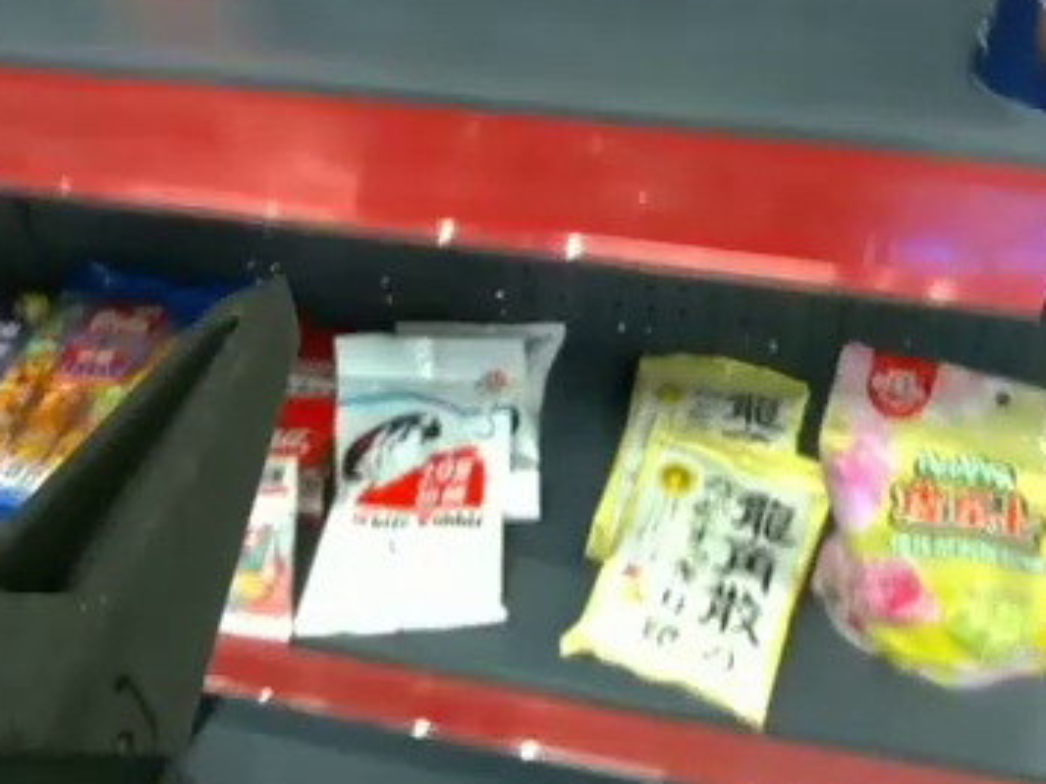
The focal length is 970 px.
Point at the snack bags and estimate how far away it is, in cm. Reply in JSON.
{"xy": [679, 537], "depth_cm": 66.0}
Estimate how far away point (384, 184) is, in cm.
31.1
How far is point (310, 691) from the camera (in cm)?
64.7
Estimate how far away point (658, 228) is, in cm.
29.8
